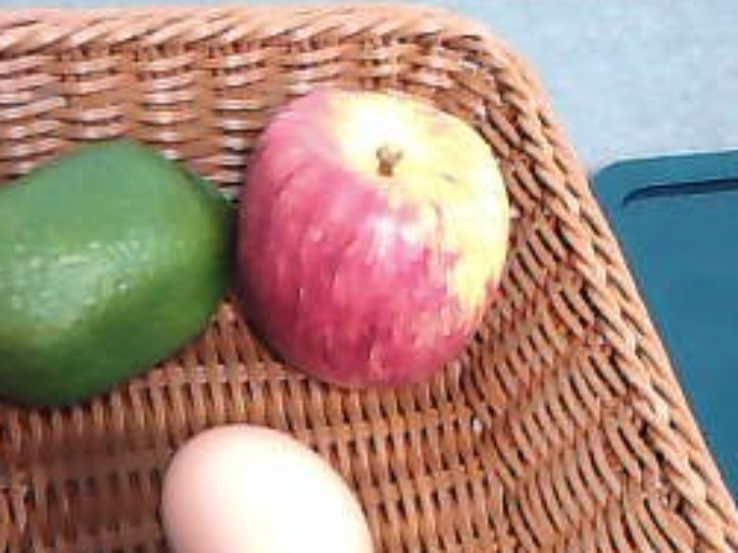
Measured across, the red apple @ <374, 198> comes to 68 millimetres.
The actual distance between the green bumpy fruit @ <80, 272> and the red apple @ <374, 198> is close to 72 millimetres.
